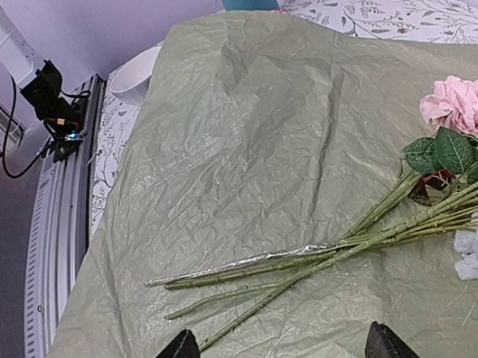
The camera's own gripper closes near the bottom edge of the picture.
Query: How far would the fingers have to move in a straight line to touch the sheet at pixel <276, 118>, in cm?
Result: 27.0
